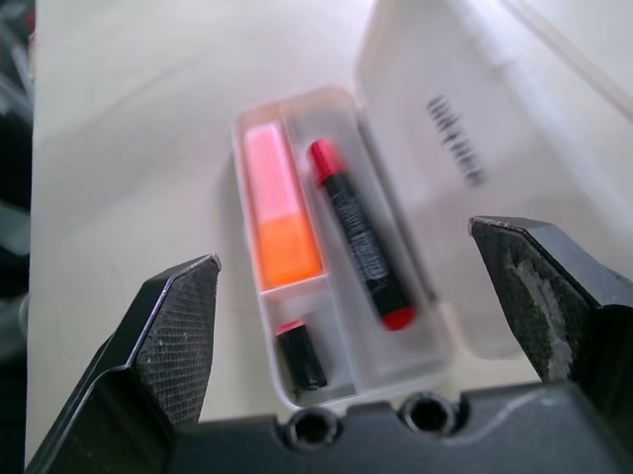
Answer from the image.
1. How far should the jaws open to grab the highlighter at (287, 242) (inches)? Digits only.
1.1
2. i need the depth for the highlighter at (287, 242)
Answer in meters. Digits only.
0.208
